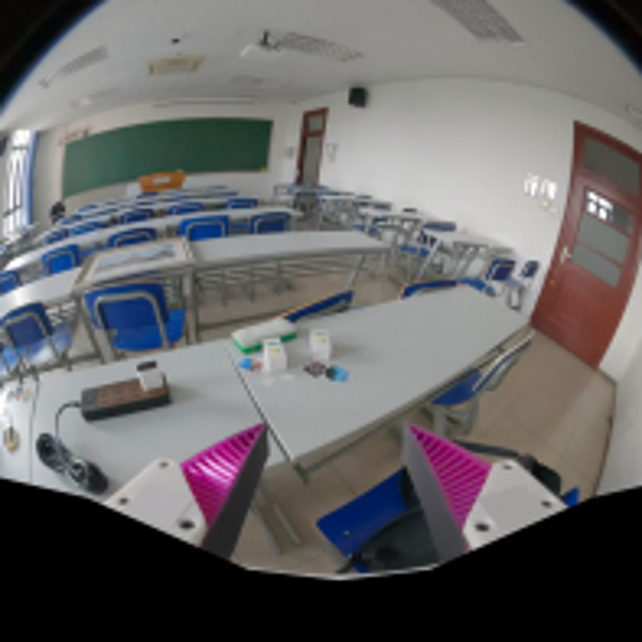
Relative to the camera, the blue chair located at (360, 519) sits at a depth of 68cm.
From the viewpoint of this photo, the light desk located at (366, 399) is 60cm away.
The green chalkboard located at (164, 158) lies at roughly 501cm from the camera.
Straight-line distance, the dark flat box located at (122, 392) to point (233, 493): 55cm.
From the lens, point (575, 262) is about 237cm away.
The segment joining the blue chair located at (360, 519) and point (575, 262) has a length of 369cm.
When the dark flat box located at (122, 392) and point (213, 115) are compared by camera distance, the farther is point (213, 115).
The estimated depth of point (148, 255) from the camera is 120cm.
